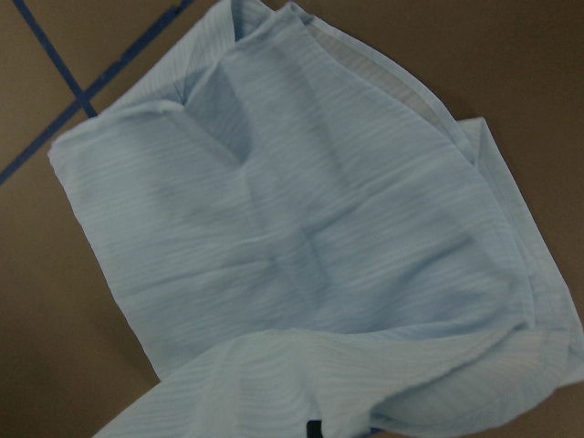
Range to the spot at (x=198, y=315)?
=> The image puts the spot at (x=198, y=315) at a depth of 391 millimeters.
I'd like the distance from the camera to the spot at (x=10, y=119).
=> Along the camera's viewing axis, the spot at (x=10, y=119) is 419 millimeters out.
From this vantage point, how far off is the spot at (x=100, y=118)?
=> The spot at (x=100, y=118) has a depth from the camera of 376 millimeters.
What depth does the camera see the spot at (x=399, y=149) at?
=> The spot at (x=399, y=149) has a depth from the camera of 318 millimeters.
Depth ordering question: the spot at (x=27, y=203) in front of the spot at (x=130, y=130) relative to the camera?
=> Nope.
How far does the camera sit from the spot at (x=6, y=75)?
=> The distance from the camera to the spot at (x=6, y=75) comes out to 408 millimeters.
